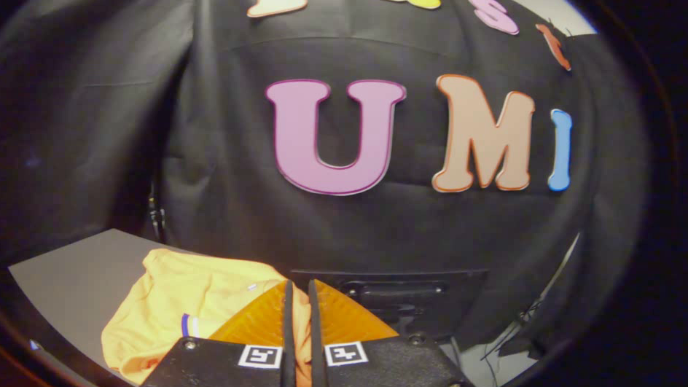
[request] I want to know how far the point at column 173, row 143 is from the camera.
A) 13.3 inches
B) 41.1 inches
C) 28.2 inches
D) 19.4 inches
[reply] D)
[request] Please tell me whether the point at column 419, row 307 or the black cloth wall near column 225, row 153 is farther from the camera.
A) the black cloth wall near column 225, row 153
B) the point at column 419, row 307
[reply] A)
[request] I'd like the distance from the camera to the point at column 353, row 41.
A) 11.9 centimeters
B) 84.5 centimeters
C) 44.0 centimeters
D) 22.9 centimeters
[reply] C)
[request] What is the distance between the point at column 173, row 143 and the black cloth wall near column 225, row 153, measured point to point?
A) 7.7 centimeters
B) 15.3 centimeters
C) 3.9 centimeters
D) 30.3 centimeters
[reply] B)
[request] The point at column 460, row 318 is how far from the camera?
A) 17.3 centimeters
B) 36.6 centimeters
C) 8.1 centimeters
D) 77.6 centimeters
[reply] B)
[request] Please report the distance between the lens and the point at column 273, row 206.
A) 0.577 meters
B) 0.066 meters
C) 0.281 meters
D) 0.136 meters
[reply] A)
